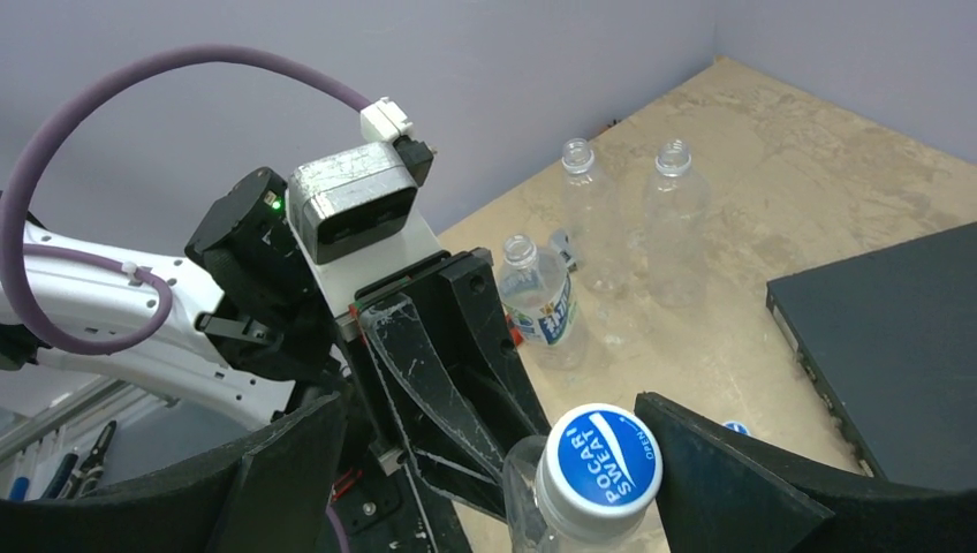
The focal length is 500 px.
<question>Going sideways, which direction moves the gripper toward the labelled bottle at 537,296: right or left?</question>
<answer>Right</answer>
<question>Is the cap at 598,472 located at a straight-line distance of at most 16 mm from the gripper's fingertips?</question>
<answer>No</answer>
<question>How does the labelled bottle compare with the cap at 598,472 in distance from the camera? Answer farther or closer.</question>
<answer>Farther</answer>
